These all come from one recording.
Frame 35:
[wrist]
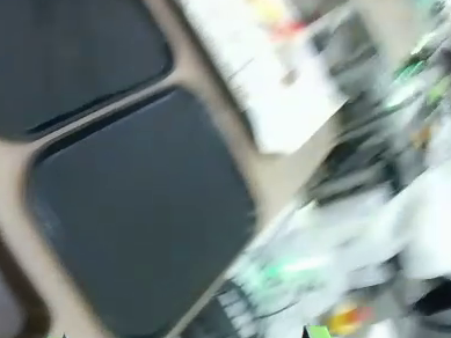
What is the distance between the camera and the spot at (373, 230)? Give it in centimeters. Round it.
Approx. 86 cm.

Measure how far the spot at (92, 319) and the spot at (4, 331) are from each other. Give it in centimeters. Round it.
Approx. 10 cm.

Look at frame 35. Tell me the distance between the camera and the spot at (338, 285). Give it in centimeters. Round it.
Approx. 99 cm.

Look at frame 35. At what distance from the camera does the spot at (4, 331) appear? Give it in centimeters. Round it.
Approx. 34 cm.

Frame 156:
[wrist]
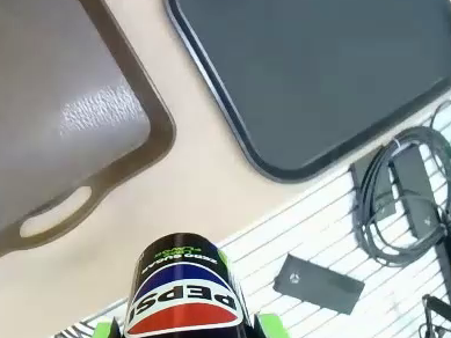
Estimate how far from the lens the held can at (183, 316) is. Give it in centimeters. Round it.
Approx. 13 cm.

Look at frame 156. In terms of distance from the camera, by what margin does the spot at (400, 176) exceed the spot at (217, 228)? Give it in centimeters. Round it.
Approx. 21 cm.

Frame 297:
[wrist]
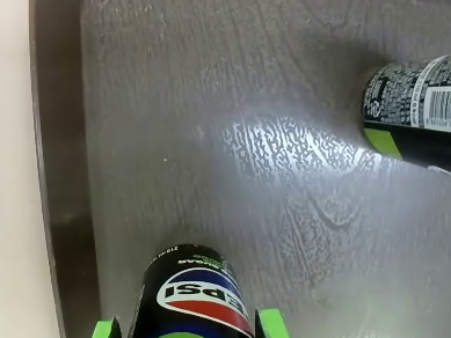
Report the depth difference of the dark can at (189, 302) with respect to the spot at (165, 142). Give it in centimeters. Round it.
Approx. -8 cm.

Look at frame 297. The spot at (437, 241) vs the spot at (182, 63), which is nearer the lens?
The spot at (182, 63).

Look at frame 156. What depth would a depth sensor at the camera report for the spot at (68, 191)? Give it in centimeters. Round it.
Approx. 39 cm.

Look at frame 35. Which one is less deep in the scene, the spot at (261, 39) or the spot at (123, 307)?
The spot at (123, 307).

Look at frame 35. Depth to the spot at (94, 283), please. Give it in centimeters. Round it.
Approx. 43 cm.

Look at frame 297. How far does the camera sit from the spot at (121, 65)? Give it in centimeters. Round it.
Approx. 20 cm.

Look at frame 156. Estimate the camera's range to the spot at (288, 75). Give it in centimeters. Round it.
Approx. 43 cm.

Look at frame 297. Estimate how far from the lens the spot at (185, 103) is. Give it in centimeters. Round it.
Approx. 21 cm.

